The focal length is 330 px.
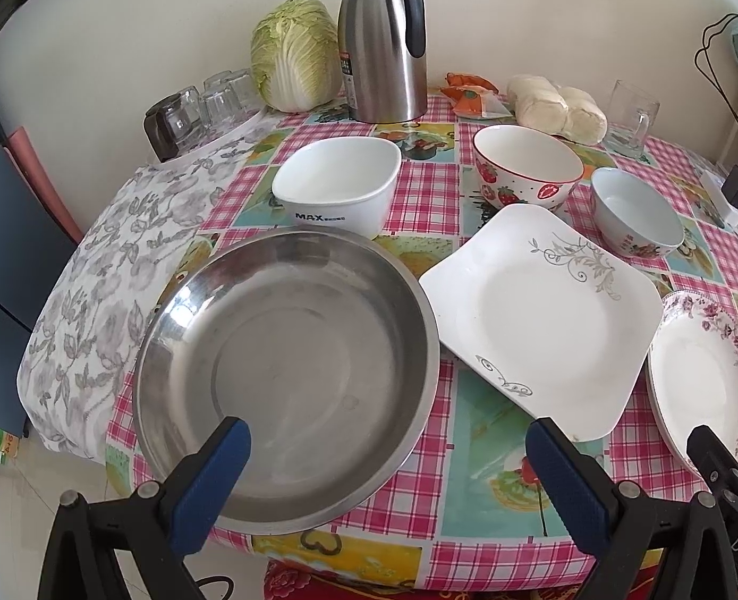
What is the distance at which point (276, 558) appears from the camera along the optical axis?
0.163 metres

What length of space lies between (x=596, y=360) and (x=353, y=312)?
0.192m

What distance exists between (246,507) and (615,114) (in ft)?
2.185

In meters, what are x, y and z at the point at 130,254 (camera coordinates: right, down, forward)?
(-0.325, -0.069, 0.355)

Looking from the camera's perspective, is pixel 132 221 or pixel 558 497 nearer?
pixel 558 497

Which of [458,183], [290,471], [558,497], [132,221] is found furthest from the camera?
[132,221]

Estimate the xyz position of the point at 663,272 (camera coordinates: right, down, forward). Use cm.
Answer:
(31.2, -3.8, 24.1)

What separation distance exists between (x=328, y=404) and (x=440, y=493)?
96 mm

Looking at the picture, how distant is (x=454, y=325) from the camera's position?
0.714ft

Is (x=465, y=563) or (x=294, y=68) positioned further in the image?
(x=294, y=68)

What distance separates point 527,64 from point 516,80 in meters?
0.143

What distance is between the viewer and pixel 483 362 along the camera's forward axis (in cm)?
19.8

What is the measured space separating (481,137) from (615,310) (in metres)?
0.211

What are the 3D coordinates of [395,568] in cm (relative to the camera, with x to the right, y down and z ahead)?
(1.4, 16.3, 14.9)

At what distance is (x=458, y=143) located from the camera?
0.386 metres

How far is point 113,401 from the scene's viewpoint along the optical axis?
9.27 inches

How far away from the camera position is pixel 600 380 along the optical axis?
180 millimetres

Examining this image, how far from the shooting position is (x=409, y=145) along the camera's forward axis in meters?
0.390

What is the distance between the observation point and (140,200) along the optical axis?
1.442ft

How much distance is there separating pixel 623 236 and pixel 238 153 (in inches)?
20.33

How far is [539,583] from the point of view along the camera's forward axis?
0.126 metres

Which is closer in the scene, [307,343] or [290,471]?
[290,471]

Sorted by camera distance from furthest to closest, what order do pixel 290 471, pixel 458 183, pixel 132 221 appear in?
1. pixel 132 221
2. pixel 458 183
3. pixel 290 471
